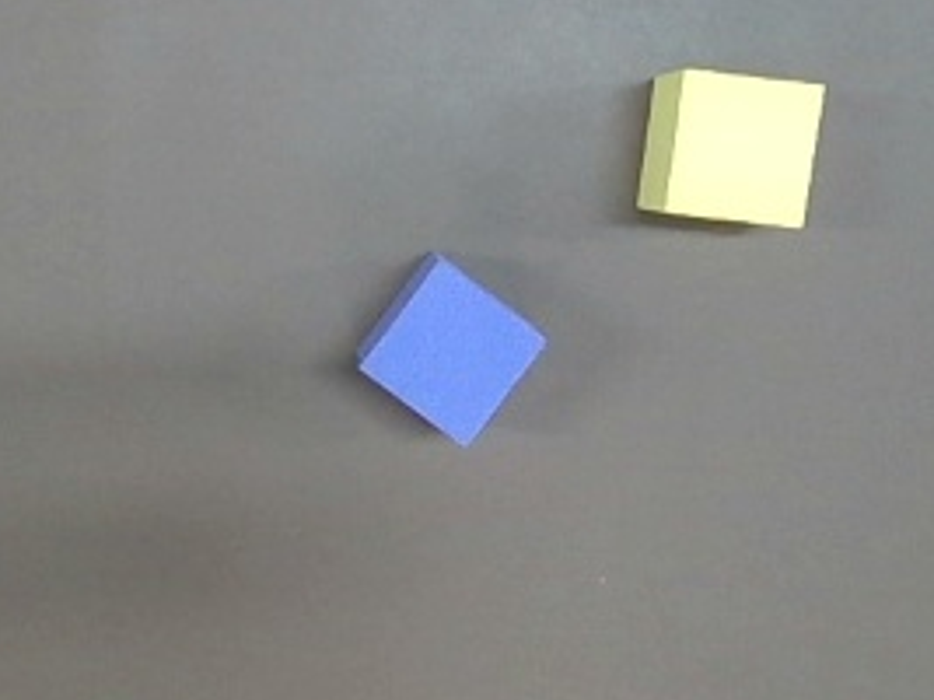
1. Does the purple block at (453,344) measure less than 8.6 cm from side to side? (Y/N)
Y
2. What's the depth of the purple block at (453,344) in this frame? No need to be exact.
59 cm
